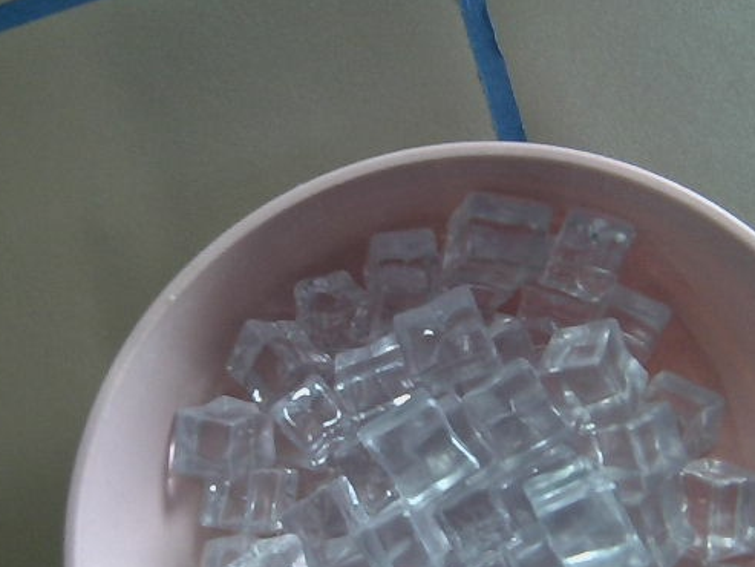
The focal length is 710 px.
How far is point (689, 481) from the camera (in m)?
0.209
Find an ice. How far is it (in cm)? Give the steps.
Position in the image: (224, 437)
Endpoints: (173, 443), (271, 430)
Apparent size = sqrt((271 - 173)^2 + (443 - 430)^2) = 99 px
Actual size: about 2.9 cm
Distance = focal length * actual size / apparent size = 710 * 2.9 / 99 = 20.8 cm
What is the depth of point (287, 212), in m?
0.170
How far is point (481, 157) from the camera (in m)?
0.169
